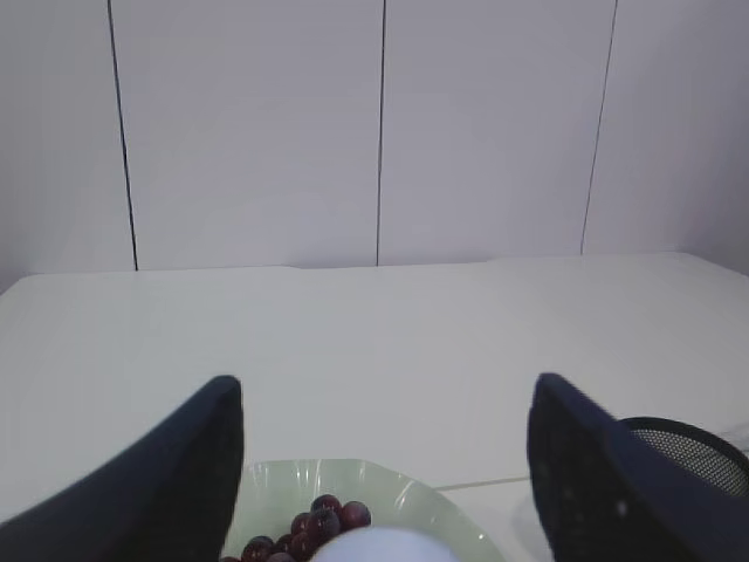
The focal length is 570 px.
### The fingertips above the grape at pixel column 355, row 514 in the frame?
yes

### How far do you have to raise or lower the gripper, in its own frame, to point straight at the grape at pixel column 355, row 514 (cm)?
down: 17.8

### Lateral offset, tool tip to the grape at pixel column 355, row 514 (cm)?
left: 1.4

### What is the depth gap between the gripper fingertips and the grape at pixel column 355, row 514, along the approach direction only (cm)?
15.3

